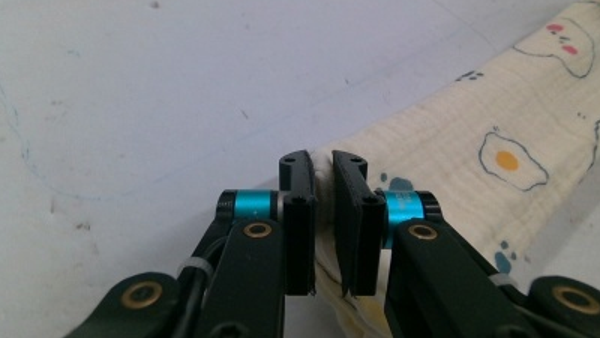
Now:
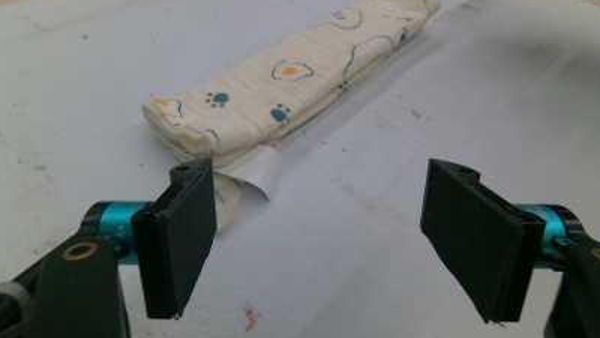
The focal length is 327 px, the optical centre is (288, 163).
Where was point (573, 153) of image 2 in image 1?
out of view
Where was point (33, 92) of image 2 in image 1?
[81, 85]
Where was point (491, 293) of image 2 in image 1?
on the gripper
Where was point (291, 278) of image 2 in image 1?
out of view
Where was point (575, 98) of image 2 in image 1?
out of view
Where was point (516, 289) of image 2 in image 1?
on the gripper
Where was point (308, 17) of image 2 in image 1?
[449, 19]
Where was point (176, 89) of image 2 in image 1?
[280, 111]
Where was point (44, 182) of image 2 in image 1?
[86, 256]
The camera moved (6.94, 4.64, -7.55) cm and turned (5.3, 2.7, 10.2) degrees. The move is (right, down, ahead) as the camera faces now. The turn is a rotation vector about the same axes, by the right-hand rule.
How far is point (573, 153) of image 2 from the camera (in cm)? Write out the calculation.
In image 1: out of view, so can't triangulate
Estimated depth ≈ 24.0 cm
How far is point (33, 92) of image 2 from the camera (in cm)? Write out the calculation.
In image 1: (81, 85)
Lens distortion: small
Without the rotation = (81, 85) rotated by (-5.3, -2.7, -10.2) degrees = (53, 154)
Shift in y = 154 − 92 = 62 px
Pixels from centre = 154 − 163 = -9 px
Depth = (focal length × move down − pixels from centre × move ahead) ÷ shift = (327 × 4.64 − (-9) × (-7.55)) ÷ 62 = (1517.28 − 67.95) ÷ 62 = 1449.33 ÷ 62 = 23.4 cm
